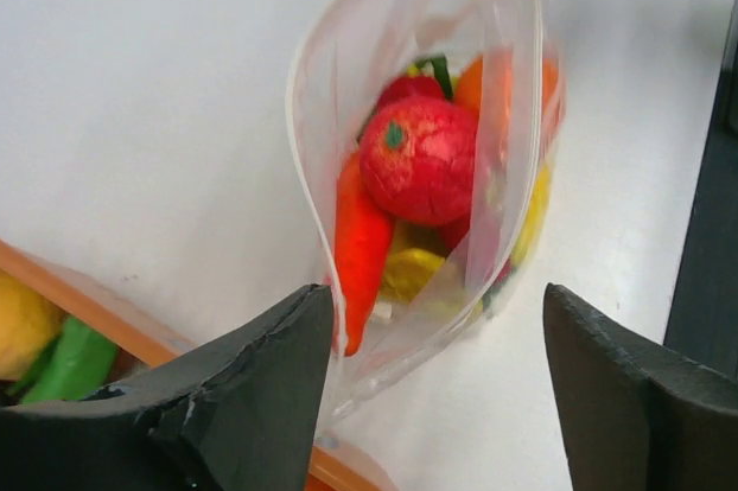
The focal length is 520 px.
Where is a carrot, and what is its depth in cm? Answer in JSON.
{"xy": [363, 242], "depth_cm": 26.6}
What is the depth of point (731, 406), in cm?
6.4
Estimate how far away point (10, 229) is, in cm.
38.9
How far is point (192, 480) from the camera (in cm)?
6.7
